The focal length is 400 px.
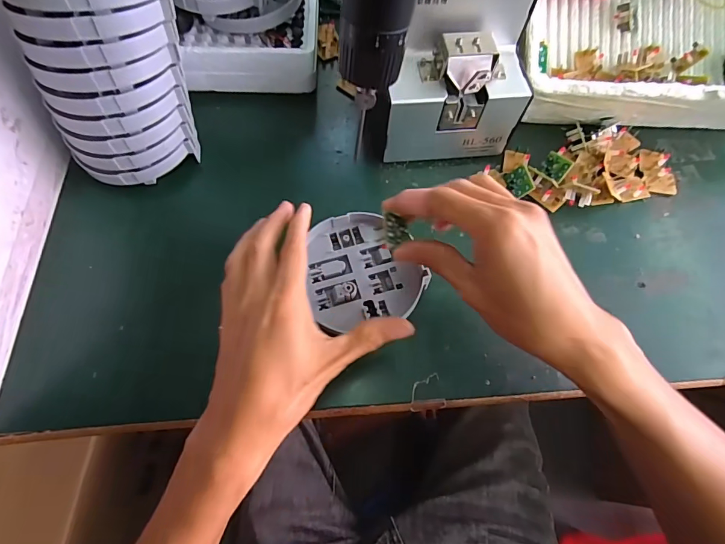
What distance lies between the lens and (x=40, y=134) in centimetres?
34.0

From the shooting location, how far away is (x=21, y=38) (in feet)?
0.900

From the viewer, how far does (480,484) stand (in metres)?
0.474

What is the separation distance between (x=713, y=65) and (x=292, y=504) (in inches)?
25.74

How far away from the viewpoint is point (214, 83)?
0.407 m

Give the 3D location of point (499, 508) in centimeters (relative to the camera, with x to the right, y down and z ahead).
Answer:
(15.8, 27.4, 46.1)

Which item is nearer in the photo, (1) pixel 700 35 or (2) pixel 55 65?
(2) pixel 55 65

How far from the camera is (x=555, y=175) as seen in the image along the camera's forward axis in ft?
1.257

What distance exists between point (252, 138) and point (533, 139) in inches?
12.82

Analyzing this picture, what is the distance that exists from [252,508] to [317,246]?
300 millimetres

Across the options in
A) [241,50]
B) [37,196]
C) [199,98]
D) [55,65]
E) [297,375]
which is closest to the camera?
[297,375]

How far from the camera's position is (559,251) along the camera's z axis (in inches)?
9.24

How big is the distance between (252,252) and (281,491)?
30.7 centimetres

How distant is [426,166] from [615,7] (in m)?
0.267

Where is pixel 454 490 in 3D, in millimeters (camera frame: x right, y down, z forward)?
(109, 258, 470)

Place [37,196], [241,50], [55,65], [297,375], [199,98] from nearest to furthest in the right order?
[297,375] < [55,65] < [37,196] < [241,50] < [199,98]

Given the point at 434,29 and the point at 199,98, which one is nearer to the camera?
the point at 434,29

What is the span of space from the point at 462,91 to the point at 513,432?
0.427 m

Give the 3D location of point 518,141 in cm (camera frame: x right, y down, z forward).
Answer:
(16.7, -14.0, 42.6)

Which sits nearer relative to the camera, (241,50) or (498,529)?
(241,50)

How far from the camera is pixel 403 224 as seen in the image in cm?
28.1

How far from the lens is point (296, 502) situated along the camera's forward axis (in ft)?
1.445

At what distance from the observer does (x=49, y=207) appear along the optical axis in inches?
13.68
